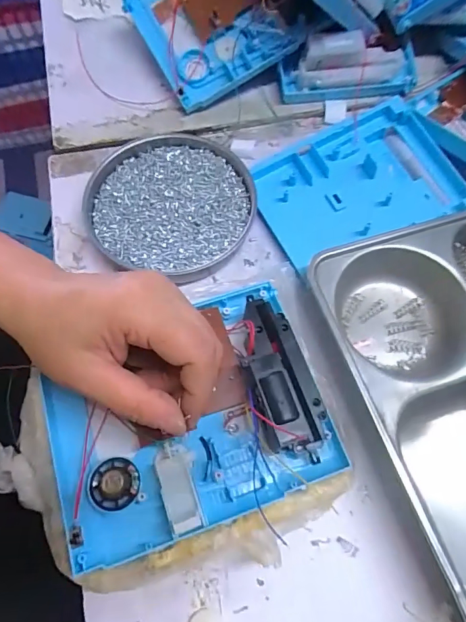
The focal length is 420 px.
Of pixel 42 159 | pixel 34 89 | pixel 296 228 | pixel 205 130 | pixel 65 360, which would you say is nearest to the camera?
pixel 65 360

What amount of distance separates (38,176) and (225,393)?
1215mm

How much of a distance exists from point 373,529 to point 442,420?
0.288 feet

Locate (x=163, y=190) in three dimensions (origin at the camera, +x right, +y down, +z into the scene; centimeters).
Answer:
(-6.0, -10.3, 36.2)

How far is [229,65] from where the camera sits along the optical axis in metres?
0.40

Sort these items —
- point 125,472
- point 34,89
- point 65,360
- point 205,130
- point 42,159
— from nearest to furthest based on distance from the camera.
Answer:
point 65,360, point 125,472, point 205,130, point 34,89, point 42,159

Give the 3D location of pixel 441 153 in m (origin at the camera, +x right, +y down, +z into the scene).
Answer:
(0.186, -0.141, 0.378)

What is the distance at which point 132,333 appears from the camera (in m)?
0.21

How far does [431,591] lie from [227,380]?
0.18m

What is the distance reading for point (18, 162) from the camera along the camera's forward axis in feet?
4.00

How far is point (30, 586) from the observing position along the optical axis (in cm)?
36.1

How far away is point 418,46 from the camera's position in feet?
1.47

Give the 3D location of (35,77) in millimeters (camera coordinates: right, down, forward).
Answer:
(-480, -567, 1027)

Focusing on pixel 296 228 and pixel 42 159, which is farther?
pixel 42 159

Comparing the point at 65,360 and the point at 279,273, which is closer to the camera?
the point at 65,360

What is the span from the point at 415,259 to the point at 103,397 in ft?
0.81

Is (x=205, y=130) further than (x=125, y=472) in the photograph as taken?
Yes

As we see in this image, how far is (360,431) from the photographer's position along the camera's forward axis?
11.42 inches

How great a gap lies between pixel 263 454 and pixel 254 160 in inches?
10.37

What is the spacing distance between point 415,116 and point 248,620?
403mm

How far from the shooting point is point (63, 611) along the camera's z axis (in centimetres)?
36.4

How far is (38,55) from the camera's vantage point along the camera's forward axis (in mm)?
987

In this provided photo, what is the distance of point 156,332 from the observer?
0.20 metres
